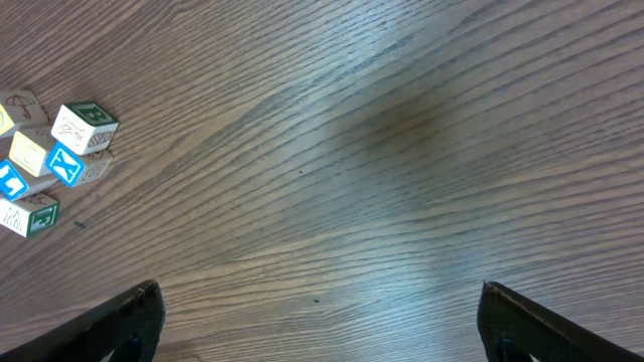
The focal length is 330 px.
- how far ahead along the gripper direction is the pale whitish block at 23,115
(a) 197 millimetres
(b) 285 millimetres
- (a)
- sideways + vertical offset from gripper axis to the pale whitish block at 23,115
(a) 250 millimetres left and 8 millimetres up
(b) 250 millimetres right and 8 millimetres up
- (a)
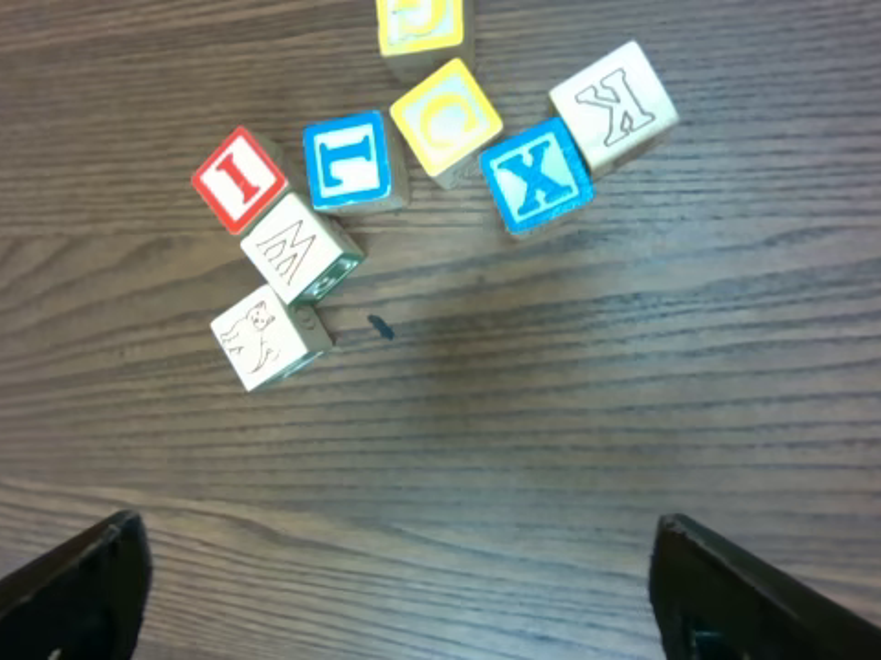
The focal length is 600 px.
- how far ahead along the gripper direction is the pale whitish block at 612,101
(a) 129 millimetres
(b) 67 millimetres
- (a)
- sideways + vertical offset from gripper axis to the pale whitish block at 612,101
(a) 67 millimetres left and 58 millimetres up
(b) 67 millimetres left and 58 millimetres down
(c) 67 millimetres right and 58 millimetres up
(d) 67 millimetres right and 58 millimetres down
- (c)
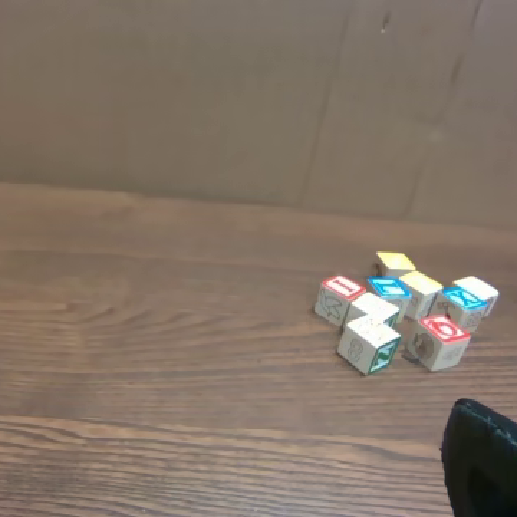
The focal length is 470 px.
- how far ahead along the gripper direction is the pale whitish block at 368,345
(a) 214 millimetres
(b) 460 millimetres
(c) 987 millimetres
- (a)
